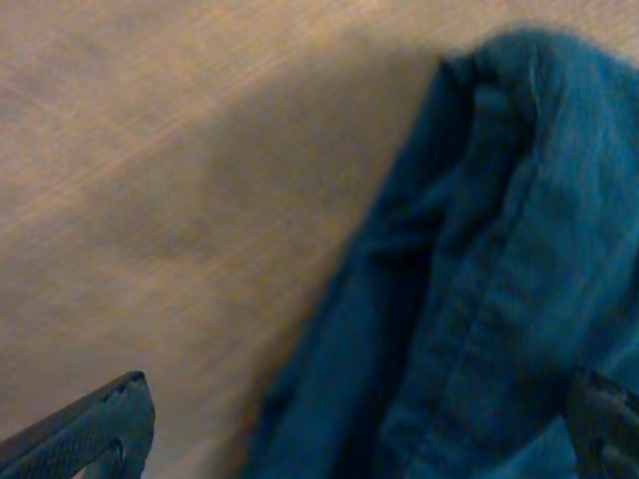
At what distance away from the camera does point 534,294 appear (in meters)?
0.098

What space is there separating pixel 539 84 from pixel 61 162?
14.3 centimetres

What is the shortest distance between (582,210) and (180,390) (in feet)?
0.416

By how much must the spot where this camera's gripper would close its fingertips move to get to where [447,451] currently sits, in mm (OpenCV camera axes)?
(23, 18, 8)

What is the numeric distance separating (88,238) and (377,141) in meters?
0.099

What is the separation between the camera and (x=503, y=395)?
10.0cm

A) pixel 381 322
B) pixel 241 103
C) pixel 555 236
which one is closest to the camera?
pixel 555 236

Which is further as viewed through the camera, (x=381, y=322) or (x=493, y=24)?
(x=493, y=24)

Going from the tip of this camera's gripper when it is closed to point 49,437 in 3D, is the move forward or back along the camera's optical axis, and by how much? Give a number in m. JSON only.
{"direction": "back", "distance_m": 0.025}

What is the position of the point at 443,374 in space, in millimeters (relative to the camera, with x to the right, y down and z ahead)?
(30, 33, 103)

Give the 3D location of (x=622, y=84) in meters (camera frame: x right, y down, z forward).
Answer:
(0.077, -0.040, 0.102)

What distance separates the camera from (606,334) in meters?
0.097

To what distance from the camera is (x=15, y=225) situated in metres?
0.142

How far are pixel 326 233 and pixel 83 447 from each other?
91 millimetres

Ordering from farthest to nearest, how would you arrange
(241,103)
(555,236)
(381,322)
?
(241,103)
(381,322)
(555,236)

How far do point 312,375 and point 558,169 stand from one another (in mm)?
88

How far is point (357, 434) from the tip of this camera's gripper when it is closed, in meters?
0.039

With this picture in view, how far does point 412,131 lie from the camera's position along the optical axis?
14.7 cm

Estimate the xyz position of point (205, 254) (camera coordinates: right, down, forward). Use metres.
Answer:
(-0.036, 0.005, 0.145)

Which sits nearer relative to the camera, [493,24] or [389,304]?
[389,304]

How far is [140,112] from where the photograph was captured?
0.481 feet

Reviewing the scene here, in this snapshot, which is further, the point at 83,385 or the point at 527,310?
the point at 83,385

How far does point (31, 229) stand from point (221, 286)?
0.197ft

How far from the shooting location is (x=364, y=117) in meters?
0.152

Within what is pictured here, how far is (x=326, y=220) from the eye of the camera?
0.148 metres

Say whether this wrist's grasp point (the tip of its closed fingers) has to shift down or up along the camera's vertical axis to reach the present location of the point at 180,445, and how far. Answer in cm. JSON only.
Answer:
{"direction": "down", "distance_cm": 3.1}

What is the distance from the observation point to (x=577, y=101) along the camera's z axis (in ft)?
0.325
